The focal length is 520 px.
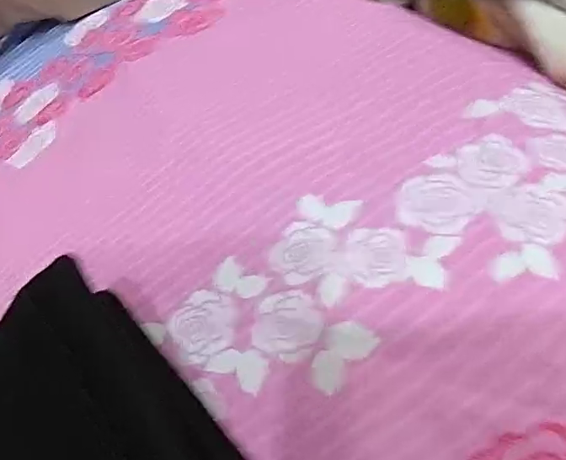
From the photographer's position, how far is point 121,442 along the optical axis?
12.9 centimetres

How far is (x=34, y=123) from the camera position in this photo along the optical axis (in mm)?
315

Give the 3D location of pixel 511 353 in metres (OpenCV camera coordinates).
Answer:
(0.062, 0.030, 0.126)

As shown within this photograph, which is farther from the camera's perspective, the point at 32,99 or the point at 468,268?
the point at 32,99

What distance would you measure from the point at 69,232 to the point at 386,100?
0.495ft

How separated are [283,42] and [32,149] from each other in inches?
6.41

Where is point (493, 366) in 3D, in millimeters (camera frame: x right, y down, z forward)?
(56, 33, 125)

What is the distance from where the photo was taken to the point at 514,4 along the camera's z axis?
0.224 meters

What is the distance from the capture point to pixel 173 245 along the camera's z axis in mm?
194

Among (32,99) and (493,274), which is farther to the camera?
(32,99)

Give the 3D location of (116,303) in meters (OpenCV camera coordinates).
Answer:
(-0.060, 0.025, 0.178)

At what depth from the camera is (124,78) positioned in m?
0.299

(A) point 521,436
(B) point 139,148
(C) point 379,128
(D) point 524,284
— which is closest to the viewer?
(A) point 521,436

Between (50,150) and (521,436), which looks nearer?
(521,436)

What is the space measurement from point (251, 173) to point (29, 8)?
29.9 cm

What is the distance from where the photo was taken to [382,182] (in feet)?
0.592

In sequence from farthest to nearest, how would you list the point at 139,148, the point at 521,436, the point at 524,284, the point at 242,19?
the point at 242,19
the point at 139,148
the point at 524,284
the point at 521,436

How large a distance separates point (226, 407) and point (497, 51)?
0.201 m

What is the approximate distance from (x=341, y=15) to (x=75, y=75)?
183 mm

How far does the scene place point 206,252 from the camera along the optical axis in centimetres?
18.6

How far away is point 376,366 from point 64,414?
9.6cm

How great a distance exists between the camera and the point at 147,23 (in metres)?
0.335

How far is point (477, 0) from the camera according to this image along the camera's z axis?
0.244 metres
